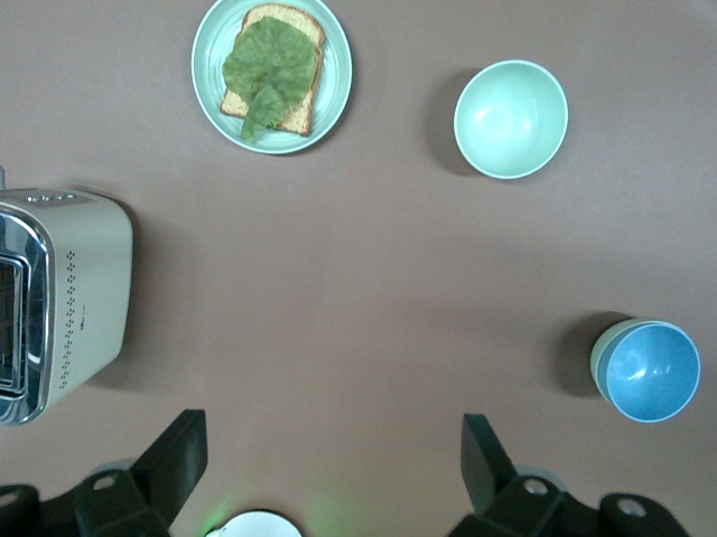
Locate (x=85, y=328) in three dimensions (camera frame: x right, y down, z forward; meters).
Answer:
(-0.333, 0.066, 0.518)

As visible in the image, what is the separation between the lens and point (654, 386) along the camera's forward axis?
60.6 cm

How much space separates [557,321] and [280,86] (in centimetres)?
49.4

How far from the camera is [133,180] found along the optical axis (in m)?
0.591

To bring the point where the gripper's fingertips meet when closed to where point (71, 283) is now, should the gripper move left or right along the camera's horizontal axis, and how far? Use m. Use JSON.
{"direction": "left", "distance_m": 0.310}

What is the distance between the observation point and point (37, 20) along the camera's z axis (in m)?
0.547

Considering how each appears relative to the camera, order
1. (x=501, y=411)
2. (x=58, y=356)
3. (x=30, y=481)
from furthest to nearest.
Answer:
1. (x=30, y=481)
2. (x=501, y=411)
3. (x=58, y=356)

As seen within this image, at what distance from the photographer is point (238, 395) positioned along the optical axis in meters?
0.662

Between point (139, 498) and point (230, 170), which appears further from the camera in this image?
point (230, 170)

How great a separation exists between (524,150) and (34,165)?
0.657m

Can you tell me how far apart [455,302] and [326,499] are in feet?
1.263

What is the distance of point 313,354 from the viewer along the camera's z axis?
64.4 cm

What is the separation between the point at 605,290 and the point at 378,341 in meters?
0.333

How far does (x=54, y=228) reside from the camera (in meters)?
0.451

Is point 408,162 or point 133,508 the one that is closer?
point 133,508

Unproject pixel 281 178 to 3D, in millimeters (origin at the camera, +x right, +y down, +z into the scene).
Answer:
(-108, -128, 587)

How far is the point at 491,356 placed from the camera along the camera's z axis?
2.095ft

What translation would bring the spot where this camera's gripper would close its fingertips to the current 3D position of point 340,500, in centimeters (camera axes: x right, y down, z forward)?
(-2.5, 30.7, 53.5)

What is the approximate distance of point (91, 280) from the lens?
0.511 meters

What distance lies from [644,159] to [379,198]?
1.171 ft

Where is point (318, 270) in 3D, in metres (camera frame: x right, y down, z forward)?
(-0.061, -0.004, 0.614)

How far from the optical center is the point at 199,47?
53.5 cm

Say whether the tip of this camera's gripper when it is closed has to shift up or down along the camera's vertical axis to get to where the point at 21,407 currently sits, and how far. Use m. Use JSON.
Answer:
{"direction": "down", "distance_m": 0.088}

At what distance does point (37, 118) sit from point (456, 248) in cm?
59.0

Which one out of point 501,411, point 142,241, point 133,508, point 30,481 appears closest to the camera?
point 133,508

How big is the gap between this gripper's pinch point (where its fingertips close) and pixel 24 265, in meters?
0.436
